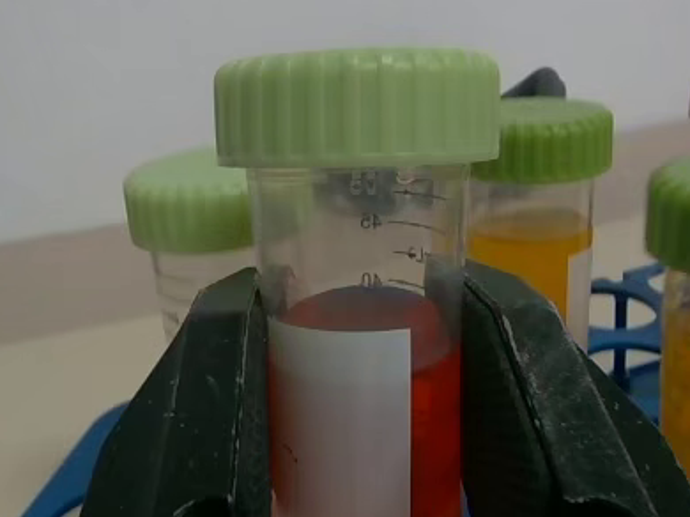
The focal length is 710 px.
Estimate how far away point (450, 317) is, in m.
0.079
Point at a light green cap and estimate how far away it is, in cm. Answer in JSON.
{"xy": [344, 107], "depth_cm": 7.0}
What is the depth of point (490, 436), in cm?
7.2
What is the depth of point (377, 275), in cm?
7.6
